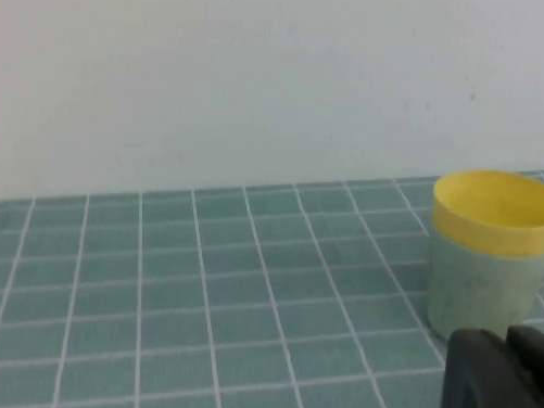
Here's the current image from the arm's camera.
Question: Which of pixel <346, 45> or the green cup @ <482, 291> is the shorter distance from the camera?
Answer: The green cup @ <482, 291>

Question: Who is nearer to the camera, pixel <55, 113> or pixel <293, 362>?
Answer: Pixel <293, 362>

Question: Please report the distance between the lens and pixel <387, 131>.
Answer: 26.2in

